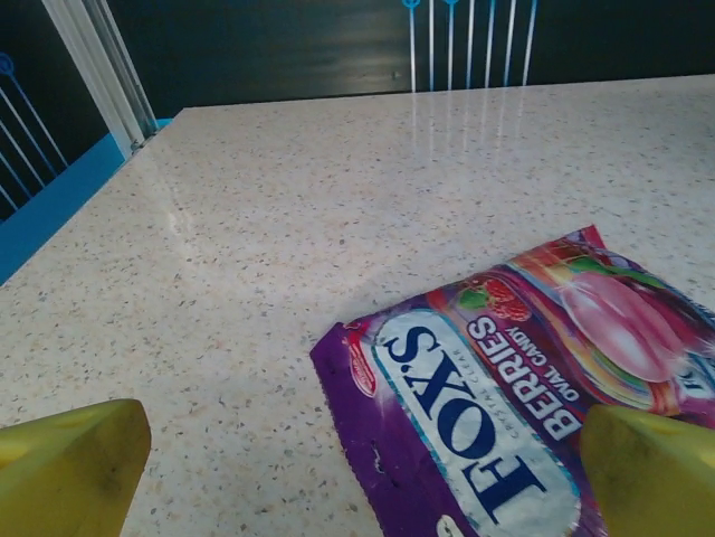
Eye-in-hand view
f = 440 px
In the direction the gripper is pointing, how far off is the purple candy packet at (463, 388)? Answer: 2.2 inches
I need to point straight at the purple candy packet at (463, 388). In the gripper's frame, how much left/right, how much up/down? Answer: 1.4 inches right, 1.6 inches down
